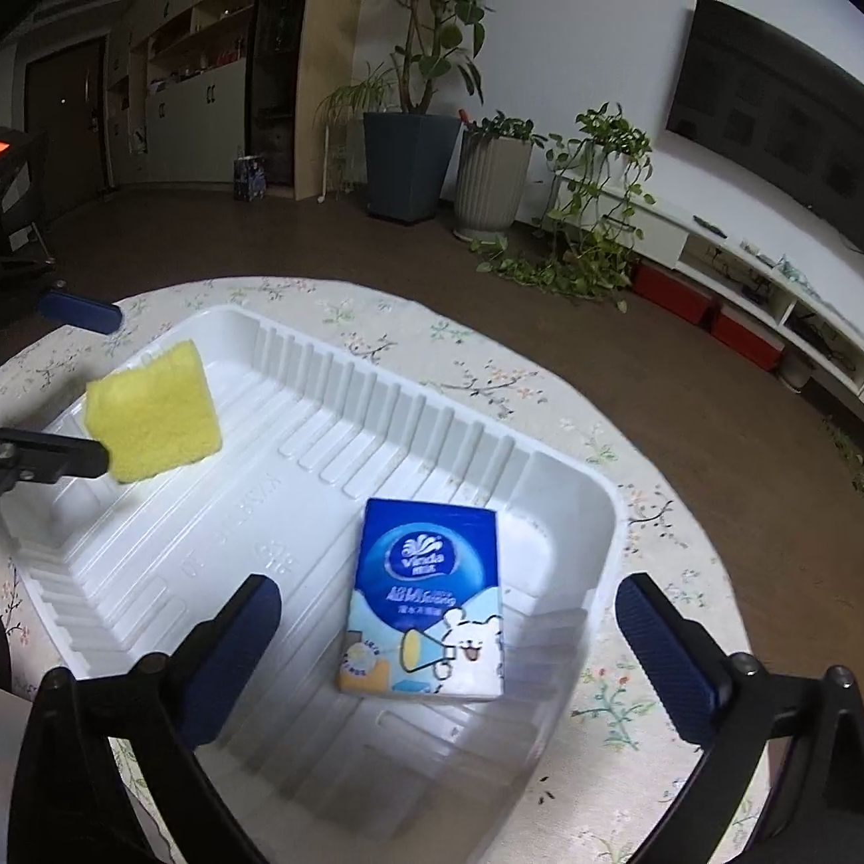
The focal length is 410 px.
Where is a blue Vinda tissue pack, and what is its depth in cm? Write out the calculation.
Position in the image: (429, 601)
Endpoints: (351, 594), (502, 610)
Span in pixels = √((502 - 351)² + (610 - 594)²) = 152 px
True span ≈ 5.1 cm
Depth = focal length · true span / span in pixels = 410 · 5.1 / 152 = 13.8 cm
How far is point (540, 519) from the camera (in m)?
0.18
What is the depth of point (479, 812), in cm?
8.9
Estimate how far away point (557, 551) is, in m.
0.17
